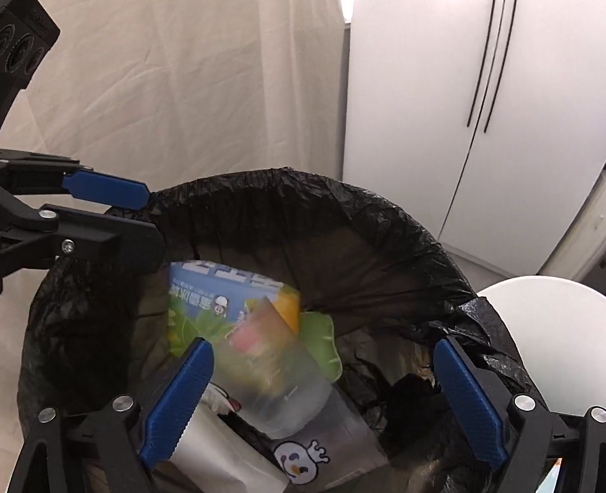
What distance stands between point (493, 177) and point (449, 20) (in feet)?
1.914

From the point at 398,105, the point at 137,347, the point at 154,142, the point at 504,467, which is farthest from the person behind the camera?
the point at 398,105

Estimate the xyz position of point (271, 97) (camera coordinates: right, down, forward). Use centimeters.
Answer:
(-8.4, -38.5, 71.4)

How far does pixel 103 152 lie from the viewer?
40.4 cm

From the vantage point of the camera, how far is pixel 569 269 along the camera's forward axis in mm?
799

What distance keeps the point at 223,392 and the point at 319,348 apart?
0.088m

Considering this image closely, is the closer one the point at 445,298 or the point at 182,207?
the point at 445,298

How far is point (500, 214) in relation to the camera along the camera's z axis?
1.011m

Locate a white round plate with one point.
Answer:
(582, 355)

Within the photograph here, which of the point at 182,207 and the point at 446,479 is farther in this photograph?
the point at 182,207

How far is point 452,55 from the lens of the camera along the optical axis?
0.740m

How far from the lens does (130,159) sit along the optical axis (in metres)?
0.458

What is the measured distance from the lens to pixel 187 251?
0.215 m

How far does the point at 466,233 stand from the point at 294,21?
105.5 cm

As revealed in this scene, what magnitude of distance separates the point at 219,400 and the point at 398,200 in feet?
4.012

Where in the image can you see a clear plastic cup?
(282,385)

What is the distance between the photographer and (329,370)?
0.744ft

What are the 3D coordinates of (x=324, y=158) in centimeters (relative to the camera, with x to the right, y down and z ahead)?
(8.4, -34.7, 116.1)

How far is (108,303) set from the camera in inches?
6.80
